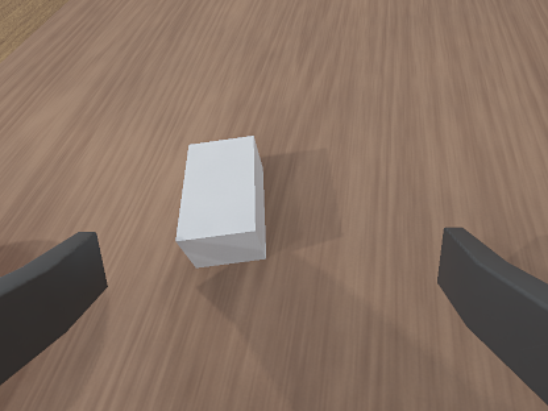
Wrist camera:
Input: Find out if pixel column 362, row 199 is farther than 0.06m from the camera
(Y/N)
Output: Y
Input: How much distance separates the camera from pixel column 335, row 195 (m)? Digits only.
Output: 0.149
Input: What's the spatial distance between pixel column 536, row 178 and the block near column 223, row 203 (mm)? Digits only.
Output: 125
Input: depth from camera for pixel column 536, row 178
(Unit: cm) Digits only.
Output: 13.7
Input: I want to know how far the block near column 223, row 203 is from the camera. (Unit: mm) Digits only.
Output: 129
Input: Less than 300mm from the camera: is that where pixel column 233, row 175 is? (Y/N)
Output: Y
